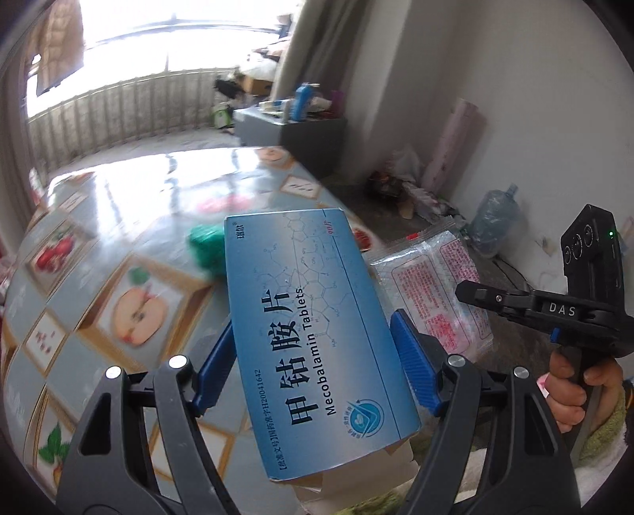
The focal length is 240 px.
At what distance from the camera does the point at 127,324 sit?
0.596ft

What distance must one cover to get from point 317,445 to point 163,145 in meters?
2.104

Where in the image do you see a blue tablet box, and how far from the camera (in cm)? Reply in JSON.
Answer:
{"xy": [309, 332], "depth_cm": 9.1}

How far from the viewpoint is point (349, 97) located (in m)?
1.316

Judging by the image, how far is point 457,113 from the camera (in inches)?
45.48

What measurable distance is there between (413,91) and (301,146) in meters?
0.869

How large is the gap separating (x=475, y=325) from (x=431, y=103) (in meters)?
1.816

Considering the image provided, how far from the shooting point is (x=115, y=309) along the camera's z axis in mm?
187

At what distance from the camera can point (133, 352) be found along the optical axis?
16.5cm

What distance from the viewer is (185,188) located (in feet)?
1.168

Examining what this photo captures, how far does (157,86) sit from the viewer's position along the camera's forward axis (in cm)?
135.7

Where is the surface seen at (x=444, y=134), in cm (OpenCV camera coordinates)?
(80.9, -76.6, 129.1)

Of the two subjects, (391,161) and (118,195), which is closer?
(118,195)

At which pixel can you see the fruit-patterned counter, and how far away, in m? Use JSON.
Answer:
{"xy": [118, 246], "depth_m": 0.243}

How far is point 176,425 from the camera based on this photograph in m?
0.045

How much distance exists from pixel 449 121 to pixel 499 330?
4.124ft

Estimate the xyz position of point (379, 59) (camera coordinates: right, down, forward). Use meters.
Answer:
(0.345, -1.118, 1.043)

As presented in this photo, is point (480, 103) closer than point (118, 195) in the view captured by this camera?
No

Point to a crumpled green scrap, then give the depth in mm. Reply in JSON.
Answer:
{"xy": [206, 249], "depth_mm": 225}

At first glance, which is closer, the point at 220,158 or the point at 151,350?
the point at 151,350
